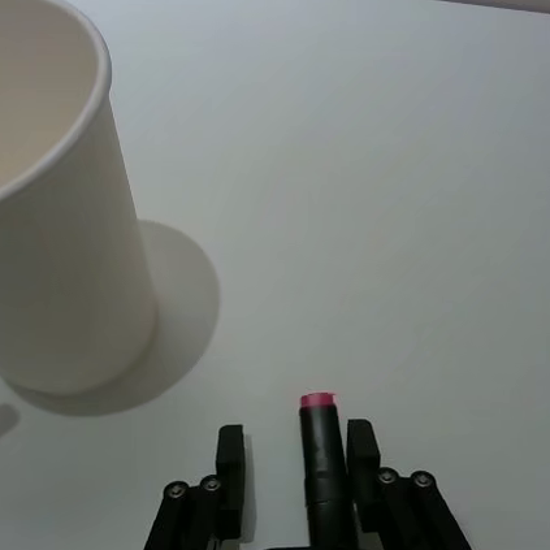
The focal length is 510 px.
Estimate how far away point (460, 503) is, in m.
0.18
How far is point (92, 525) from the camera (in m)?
0.18
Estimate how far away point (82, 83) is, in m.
0.14
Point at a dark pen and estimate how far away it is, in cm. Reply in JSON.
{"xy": [323, 466], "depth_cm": 16.4}
